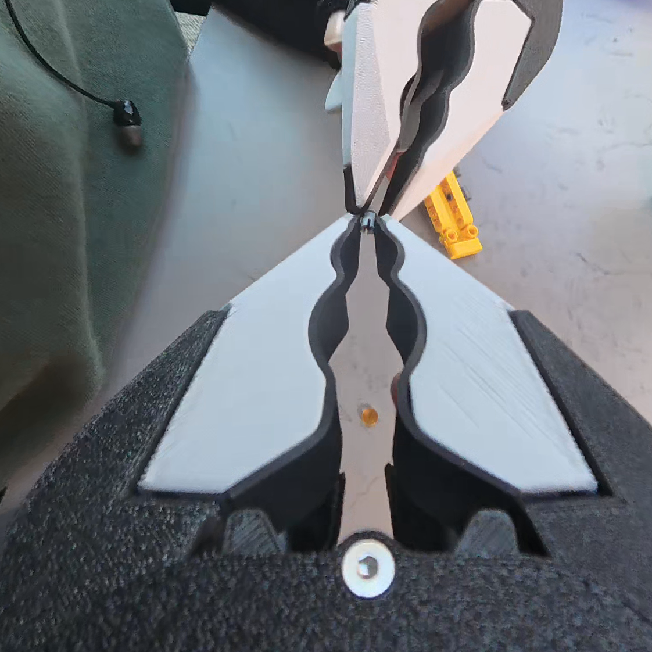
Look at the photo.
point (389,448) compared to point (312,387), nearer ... point (312,387)
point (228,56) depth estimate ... 27.9 cm
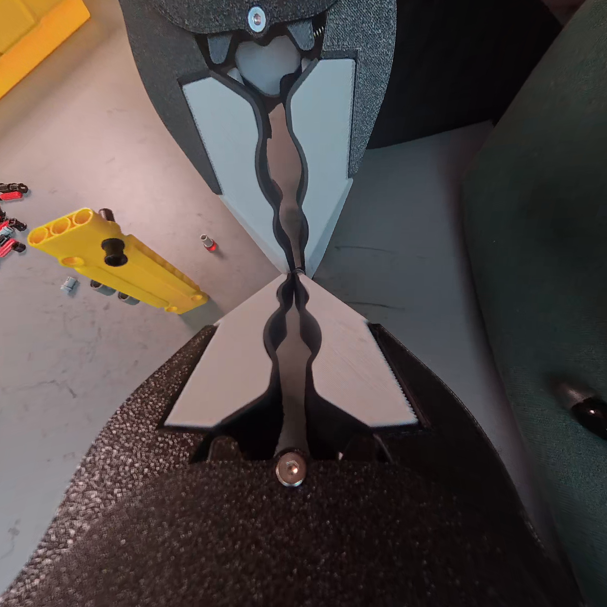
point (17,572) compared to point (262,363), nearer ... point (262,363)
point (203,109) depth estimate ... 10.0 cm
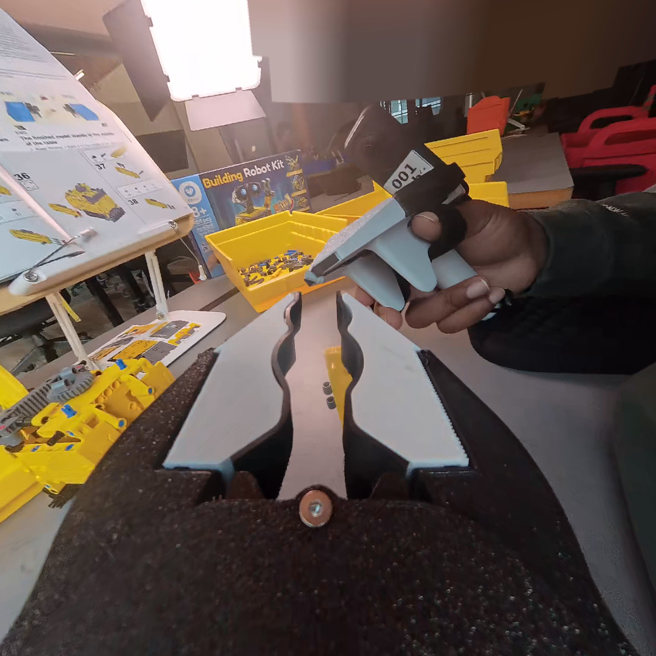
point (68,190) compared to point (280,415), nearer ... point (280,415)
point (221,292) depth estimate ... 62.2 cm
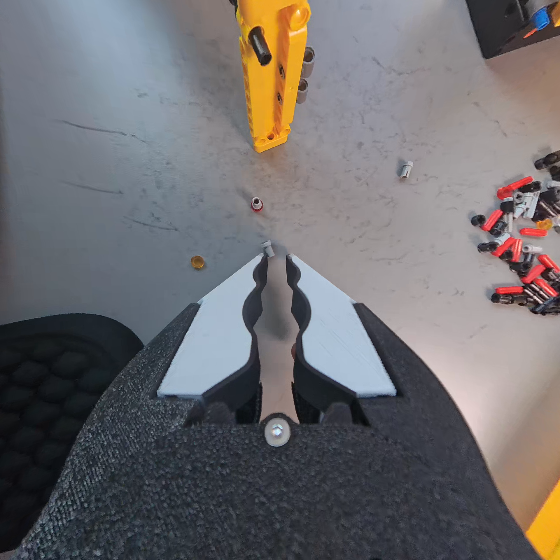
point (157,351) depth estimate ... 7.5 cm
